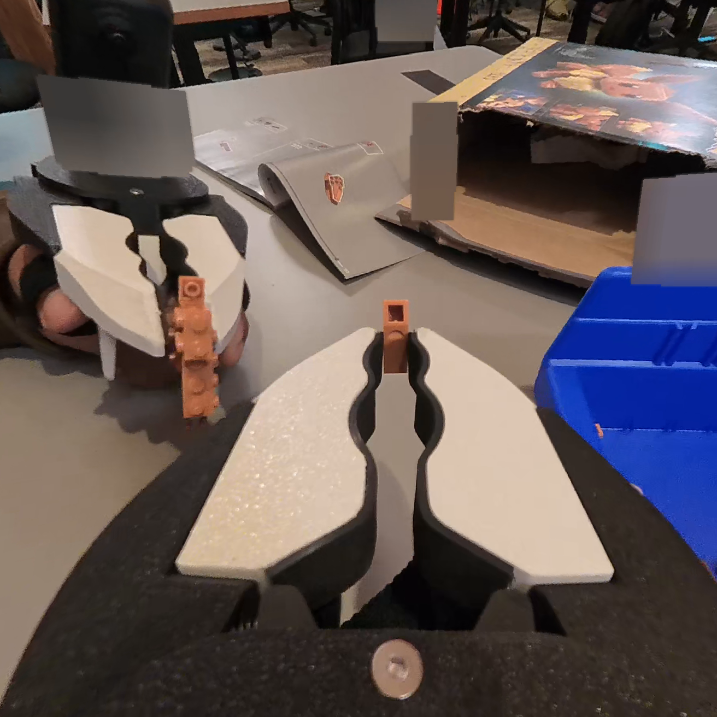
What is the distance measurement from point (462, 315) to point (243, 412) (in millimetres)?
243

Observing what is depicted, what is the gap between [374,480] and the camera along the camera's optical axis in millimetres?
78

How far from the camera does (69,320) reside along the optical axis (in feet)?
0.604

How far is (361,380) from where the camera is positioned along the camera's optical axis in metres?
0.103

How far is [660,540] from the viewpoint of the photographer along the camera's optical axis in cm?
6.5

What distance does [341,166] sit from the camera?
0.403m

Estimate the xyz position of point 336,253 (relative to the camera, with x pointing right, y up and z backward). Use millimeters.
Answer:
(-15, 82, -350)

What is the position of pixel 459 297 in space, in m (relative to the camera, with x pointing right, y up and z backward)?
(0.078, 0.046, -0.325)

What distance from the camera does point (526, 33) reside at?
3472 mm

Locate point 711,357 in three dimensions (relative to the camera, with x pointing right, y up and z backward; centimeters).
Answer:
(17.1, 0.0, -19.6)

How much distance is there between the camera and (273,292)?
13.52 inches

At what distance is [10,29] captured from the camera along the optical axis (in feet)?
7.357

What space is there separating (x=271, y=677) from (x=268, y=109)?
2.180 feet

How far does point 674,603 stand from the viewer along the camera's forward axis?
57 mm

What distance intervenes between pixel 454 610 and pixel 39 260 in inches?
8.90

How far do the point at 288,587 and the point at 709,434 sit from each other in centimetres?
26.6
